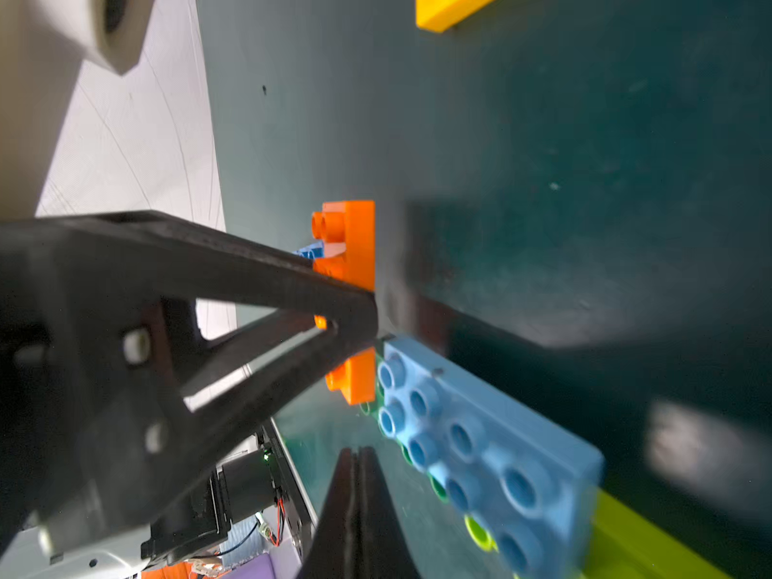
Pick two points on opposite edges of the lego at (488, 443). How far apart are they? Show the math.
True size ≈ 3.0 cm
Endpoints: (452, 505), (515, 400)
Size in pixels = √((515 - 452)² + (505 - 400)²) = 122 px
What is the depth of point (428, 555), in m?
0.14
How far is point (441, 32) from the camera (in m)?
0.10
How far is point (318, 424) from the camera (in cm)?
25.2
